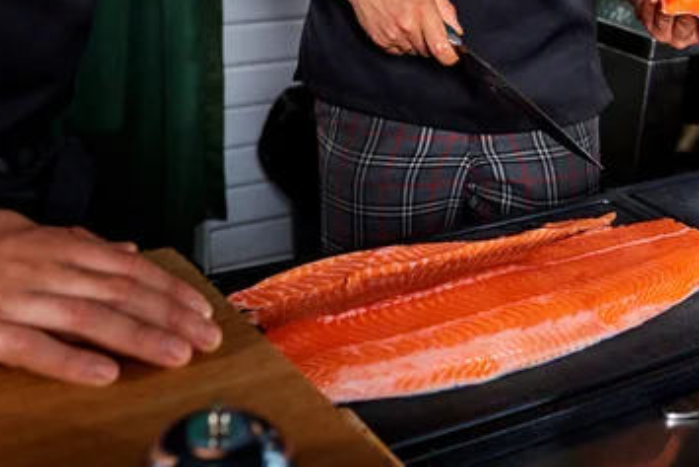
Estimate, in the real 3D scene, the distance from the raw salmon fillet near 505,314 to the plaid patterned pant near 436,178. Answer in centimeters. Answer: 50 centimetres
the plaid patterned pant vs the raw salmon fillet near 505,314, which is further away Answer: The plaid patterned pant
